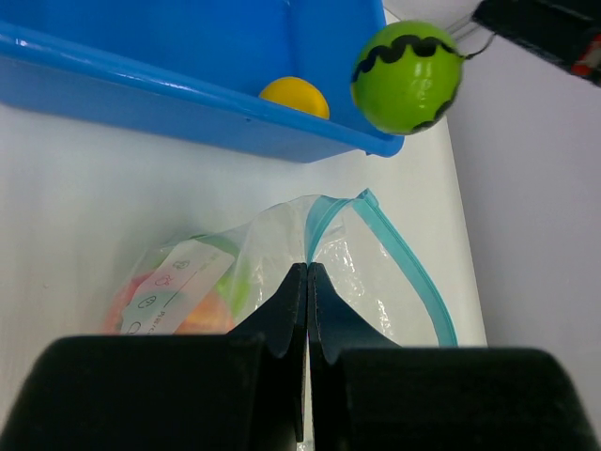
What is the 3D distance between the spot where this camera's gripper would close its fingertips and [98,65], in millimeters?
168

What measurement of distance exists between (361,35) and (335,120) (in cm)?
10.4

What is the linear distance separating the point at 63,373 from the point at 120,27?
0.399 m

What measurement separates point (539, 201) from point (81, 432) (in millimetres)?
797

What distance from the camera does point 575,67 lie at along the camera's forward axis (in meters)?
0.197

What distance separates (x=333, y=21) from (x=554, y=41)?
31.3cm

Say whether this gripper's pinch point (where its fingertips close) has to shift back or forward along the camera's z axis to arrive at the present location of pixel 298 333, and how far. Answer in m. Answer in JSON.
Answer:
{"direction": "back", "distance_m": 0.066}

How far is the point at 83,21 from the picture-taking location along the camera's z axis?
32.0 centimetres

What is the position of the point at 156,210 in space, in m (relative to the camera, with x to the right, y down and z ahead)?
(-0.134, -0.014, 0.330)

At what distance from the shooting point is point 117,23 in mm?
340

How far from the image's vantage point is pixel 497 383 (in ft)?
0.104

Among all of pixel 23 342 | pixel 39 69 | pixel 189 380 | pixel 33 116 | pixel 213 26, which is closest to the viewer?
pixel 189 380

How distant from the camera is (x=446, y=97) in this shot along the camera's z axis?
260mm

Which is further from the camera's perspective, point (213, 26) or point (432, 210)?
point (432, 210)

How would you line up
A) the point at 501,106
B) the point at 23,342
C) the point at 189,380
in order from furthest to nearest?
the point at 501,106 → the point at 23,342 → the point at 189,380

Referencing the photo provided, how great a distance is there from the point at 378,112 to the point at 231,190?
18.2 centimetres

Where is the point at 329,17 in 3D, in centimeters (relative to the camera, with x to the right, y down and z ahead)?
(3.0, -26.6, 46.5)

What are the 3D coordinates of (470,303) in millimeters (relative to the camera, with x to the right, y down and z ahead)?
(310, 146, 684)

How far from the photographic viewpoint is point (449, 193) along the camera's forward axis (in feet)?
2.374

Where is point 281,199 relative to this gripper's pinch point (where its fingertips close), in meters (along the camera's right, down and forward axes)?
(-0.029, -0.050, 0.283)

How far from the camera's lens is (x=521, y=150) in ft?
2.325

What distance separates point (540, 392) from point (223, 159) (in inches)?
15.10

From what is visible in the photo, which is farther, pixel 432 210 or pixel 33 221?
pixel 432 210

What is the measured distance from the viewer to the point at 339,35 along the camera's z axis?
452 millimetres

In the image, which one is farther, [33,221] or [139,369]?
[33,221]

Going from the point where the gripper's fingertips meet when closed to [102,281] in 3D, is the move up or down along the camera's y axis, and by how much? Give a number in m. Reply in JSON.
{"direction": "down", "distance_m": 0.025}

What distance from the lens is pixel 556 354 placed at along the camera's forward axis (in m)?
0.642
